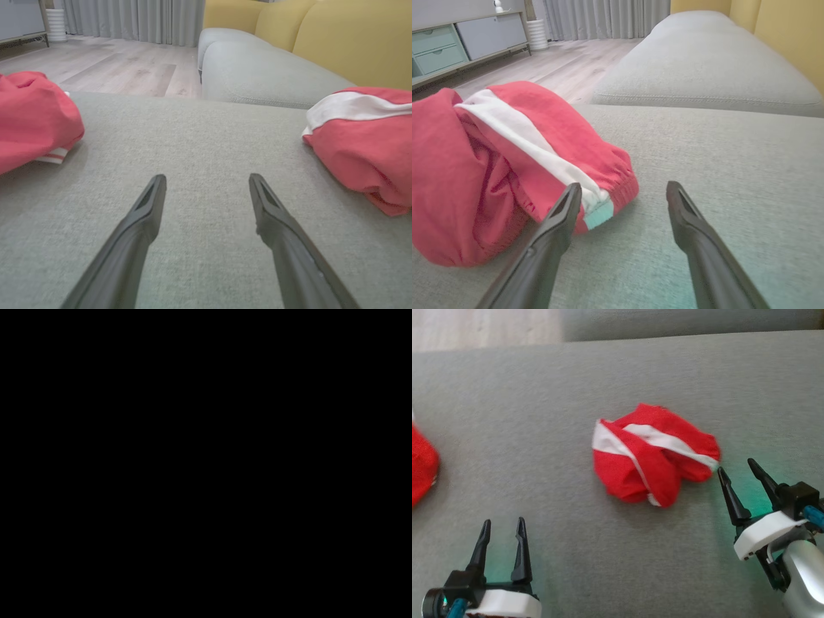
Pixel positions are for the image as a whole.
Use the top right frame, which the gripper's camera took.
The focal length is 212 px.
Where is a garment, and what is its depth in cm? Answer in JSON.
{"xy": [474, 171], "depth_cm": 12.4}
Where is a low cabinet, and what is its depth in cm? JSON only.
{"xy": [431, 47], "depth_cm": 162.7}
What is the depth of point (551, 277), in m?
0.073
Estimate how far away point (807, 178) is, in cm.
18.5
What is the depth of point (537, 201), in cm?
13.4
